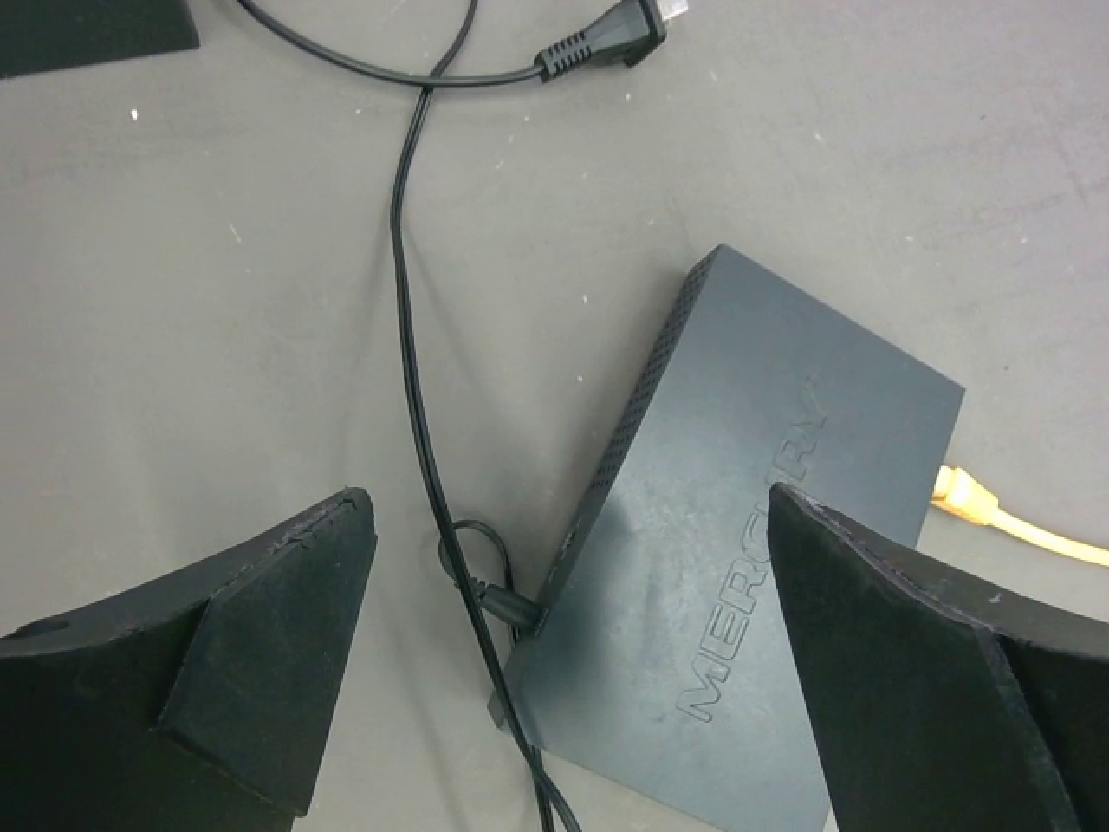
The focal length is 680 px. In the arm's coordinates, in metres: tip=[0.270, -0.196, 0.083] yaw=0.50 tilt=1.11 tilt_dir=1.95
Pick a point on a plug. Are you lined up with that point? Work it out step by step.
Plug: pixel (629, 30)
Where the gripper would land if lowered vertically: (522, 524)
Offset right in the picture ≈ 0.029 m
Offset up in the picture ≈ 0.160 m
Picture right, in the arm's axes = (cos(yaw), sin(yaw)) = (cos(0.50), sin(0.50)) = (0.878, 0.479)
Picture up, in the arm's axes = (-sin(yaw), cos(yaw)) = (-0.479, 0.878)
Move = offset right · picture right + offset up · picture up = 0.029 · (0.878, 0.479) + 0.160 · (-0.479, 0.878) = (-0.051, 0.154) m
New position = tip + move = (0.270, -0.196) + (-0.051, 0.154) = (0.219, -0.042) m
Length of the move = √((-0.051)² + 0.154²) = 0.162 m
Lined up (within 0.02 m)? 0.162 ≥ 0.02, so no
